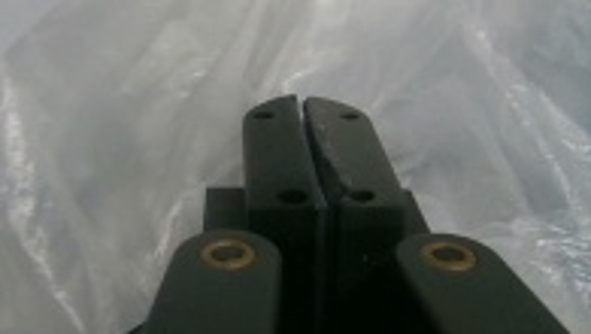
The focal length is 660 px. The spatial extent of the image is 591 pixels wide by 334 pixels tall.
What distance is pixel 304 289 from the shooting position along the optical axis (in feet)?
0.28

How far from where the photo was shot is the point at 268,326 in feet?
0.21

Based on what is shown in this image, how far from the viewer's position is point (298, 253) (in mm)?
85

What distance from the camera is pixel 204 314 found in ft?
0.21

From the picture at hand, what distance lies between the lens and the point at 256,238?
3.09 inches

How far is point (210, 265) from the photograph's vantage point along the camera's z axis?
2.88 inches

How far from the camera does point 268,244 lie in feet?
0.25

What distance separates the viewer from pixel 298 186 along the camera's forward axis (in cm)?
8.9
